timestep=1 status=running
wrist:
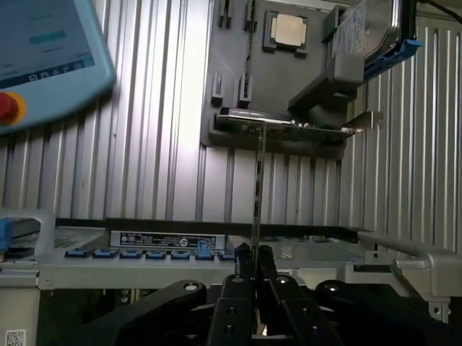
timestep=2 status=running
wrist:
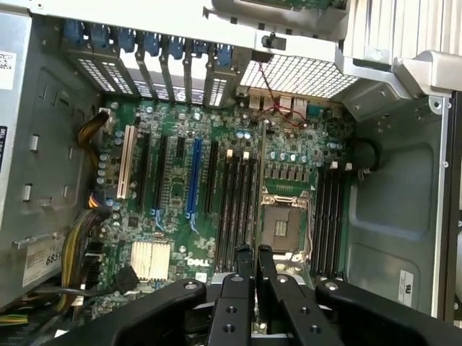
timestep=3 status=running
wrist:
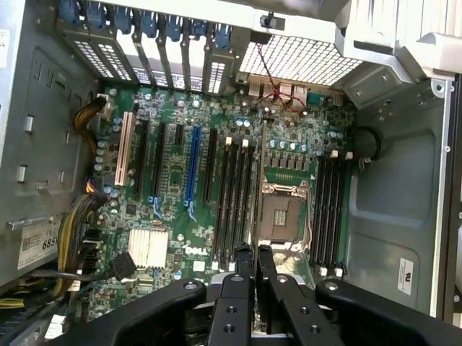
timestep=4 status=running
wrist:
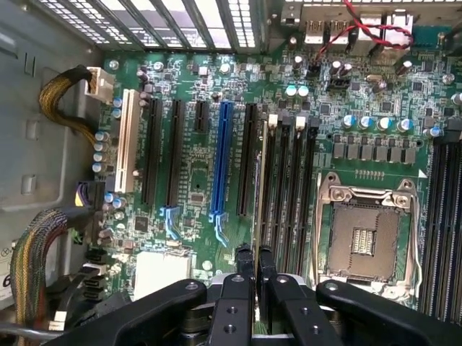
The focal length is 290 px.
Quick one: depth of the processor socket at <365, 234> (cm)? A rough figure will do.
22 centimeters
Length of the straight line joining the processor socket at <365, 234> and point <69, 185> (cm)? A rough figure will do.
24 centimeters
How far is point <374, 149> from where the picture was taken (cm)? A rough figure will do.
22 centimeters
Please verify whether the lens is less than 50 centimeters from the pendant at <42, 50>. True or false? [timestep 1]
true
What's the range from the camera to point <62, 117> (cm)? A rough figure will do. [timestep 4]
21 centimeters
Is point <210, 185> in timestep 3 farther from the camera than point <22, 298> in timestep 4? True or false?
true
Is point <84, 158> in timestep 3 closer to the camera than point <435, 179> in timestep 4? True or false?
false
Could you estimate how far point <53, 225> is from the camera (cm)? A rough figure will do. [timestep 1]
24 centimeters
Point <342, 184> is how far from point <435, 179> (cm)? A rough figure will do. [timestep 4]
7 centimeters
